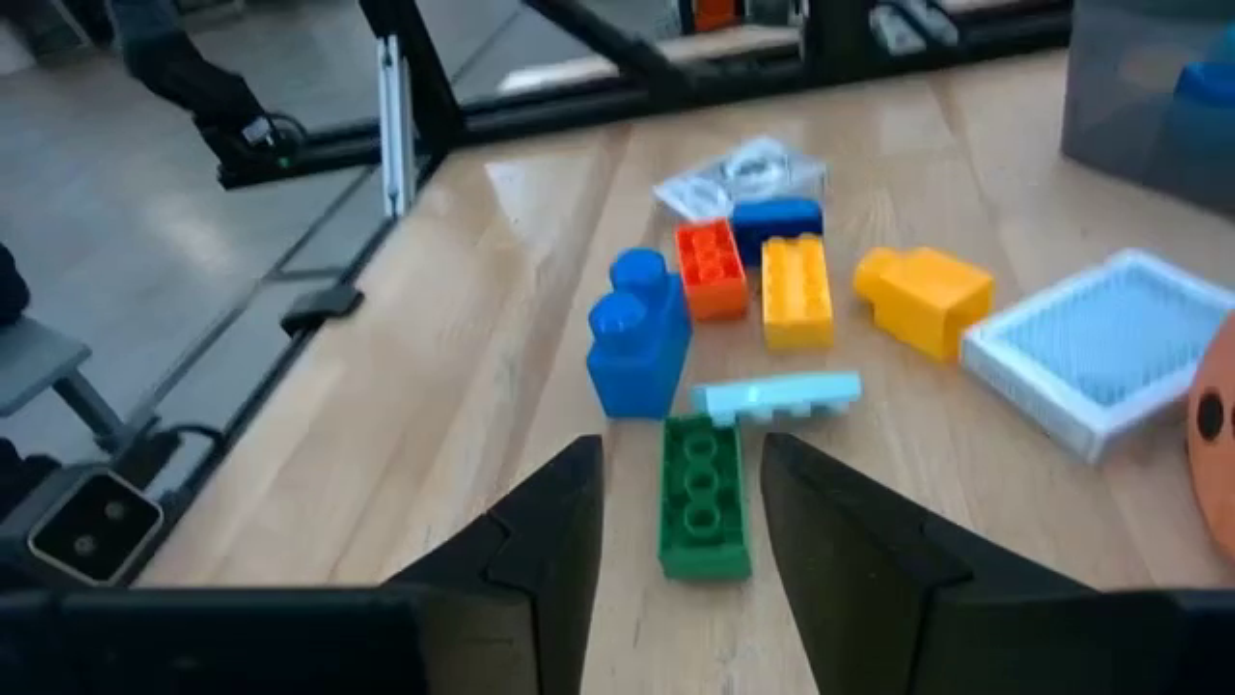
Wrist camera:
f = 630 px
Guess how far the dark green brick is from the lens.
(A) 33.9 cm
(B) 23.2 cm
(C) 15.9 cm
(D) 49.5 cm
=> B
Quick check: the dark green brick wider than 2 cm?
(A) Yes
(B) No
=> A
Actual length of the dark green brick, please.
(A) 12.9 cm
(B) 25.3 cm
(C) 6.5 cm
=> C
